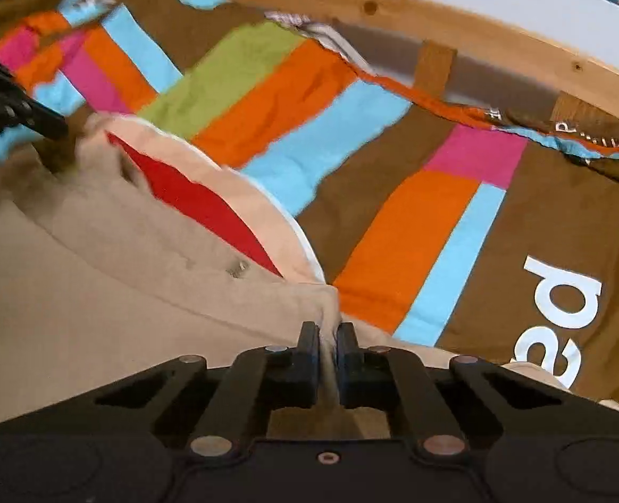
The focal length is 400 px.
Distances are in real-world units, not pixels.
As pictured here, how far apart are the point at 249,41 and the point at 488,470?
0.528 metres

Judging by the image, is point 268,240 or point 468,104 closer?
point 268,240

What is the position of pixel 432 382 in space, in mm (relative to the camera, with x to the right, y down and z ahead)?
(26, 28, 78)

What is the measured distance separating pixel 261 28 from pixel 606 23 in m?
0.471

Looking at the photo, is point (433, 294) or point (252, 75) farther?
point (252, 75)

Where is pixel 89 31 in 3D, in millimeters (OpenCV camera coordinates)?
(-303, -291, 411)

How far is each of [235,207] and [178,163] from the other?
0.100 m

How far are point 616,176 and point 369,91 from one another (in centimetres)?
31.6

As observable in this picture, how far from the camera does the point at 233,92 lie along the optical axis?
451 millimetres

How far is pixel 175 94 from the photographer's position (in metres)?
0.436

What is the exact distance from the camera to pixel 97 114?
39.7cm

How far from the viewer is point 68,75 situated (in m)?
0.390

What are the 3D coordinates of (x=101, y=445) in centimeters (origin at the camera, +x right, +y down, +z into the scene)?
(-3.5, 3.2, 5.3)

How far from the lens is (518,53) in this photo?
0.386 meters

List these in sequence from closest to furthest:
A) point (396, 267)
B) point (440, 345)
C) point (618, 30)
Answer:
1. point (440, 345)
2. point (396, 267)
3. point (618, 30)

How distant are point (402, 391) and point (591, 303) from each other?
0.258m

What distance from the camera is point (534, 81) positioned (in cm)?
39.4

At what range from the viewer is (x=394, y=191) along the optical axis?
0.347 meters

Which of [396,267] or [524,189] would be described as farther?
[524,189]

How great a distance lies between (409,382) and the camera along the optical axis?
0.080 m

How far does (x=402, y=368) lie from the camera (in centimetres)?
8.7

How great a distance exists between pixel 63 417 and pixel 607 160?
0.445 meters

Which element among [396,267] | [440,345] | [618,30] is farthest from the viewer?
[618,30]
